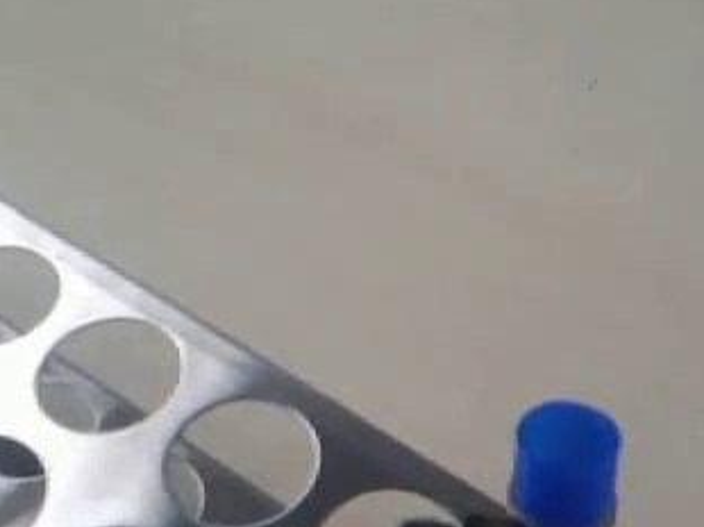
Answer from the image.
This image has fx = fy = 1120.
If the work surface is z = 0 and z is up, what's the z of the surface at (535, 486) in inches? Its height is 4.7 inches.
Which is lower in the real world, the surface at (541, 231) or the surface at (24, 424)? It's the surface at (541, 231).
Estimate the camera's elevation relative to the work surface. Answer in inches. It's 8.6 inches up.
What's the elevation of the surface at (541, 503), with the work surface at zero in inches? Its height is 4.6 inches.
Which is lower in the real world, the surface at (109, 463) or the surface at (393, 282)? It's the surface at (393, 282).
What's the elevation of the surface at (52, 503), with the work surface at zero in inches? It's 3.4 inches up.
